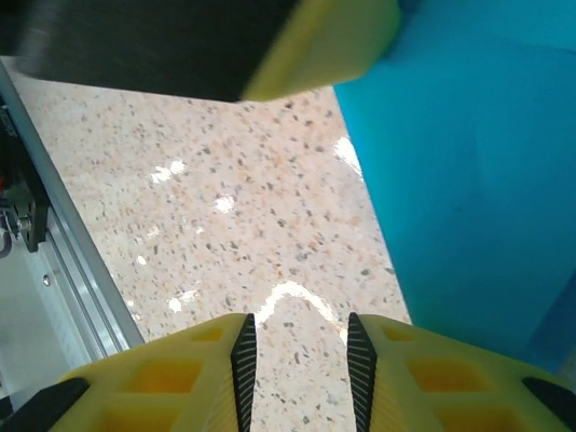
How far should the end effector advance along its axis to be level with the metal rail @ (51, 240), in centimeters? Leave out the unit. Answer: 21.8
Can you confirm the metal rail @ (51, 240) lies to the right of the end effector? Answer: No
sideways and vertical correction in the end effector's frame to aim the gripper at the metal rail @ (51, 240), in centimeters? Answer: 20.5 left and 12.8 down
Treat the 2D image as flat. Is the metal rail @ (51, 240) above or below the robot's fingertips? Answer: Above
